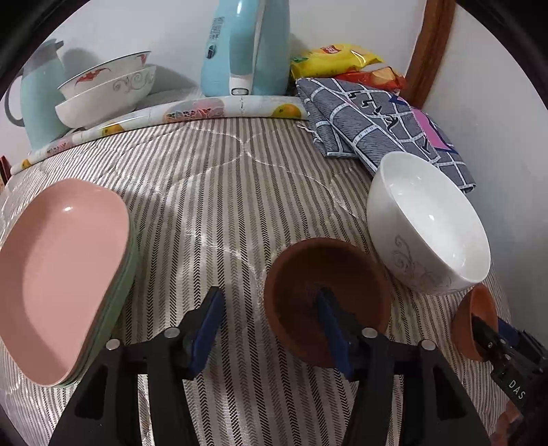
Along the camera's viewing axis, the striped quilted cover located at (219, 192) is seventeen centimetres out.
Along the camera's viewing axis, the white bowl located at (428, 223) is fifteen centimetres out.
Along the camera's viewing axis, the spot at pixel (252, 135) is twenty-three centimetres out.
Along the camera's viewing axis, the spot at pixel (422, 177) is fifteen centimetres out.
